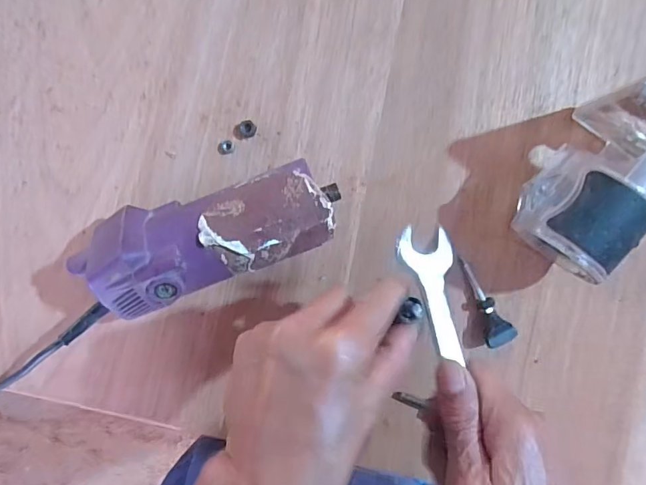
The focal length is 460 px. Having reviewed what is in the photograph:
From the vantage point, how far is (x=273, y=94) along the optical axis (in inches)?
14.66

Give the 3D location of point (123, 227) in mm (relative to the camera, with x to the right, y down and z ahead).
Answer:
(-139, -10, 316)

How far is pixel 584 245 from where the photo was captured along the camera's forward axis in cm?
30.1

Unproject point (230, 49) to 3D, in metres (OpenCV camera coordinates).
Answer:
(-0.075, -0.155, 0.373)

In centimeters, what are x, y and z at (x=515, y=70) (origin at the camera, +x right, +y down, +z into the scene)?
(14.7, -13.2, 36.4)

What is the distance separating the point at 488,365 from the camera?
14.67 inches

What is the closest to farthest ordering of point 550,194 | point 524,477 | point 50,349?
point 524,477
point 550,194
point 50,349

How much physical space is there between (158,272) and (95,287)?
0.147ft

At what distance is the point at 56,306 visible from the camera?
0.380 metres

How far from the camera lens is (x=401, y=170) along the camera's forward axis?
14.59 inches

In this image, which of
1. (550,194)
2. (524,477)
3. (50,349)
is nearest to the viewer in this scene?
(524,477)

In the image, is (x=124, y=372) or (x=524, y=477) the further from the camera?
(x=124, y=372)

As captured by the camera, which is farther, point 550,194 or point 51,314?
point 51,314

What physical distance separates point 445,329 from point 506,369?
13.5 cm

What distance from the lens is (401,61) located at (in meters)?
0.367

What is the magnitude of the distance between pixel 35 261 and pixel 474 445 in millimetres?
363

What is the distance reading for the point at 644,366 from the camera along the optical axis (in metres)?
0.373

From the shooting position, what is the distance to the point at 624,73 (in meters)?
0.361

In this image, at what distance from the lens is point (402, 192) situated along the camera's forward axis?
371 millimetres

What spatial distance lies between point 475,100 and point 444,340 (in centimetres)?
19.9

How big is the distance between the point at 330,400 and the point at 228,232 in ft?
0.476

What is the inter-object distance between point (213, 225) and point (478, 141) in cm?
21.5
